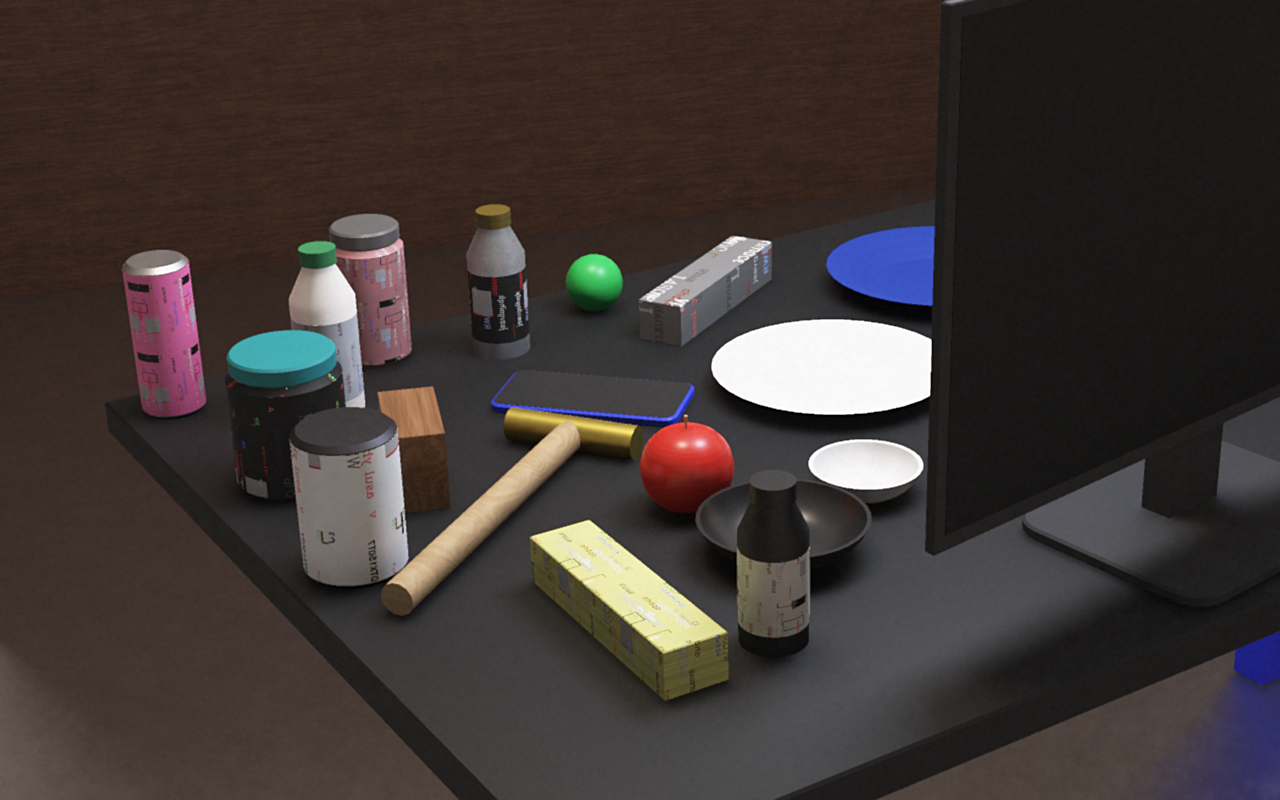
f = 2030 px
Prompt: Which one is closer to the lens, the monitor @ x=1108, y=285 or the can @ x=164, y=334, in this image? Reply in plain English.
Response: Closer: the monitor

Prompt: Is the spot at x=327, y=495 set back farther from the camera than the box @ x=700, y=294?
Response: no

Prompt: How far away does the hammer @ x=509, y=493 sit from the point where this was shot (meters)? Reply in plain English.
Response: About 1.50m from the camera.

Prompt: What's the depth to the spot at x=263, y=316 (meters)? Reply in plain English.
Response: About 4.47m from the camera.

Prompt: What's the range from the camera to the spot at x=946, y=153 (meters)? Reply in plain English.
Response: Maybe 1.17m.

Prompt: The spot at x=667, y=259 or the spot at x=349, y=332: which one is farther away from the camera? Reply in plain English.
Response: Probably the spot at x=667, y=259.

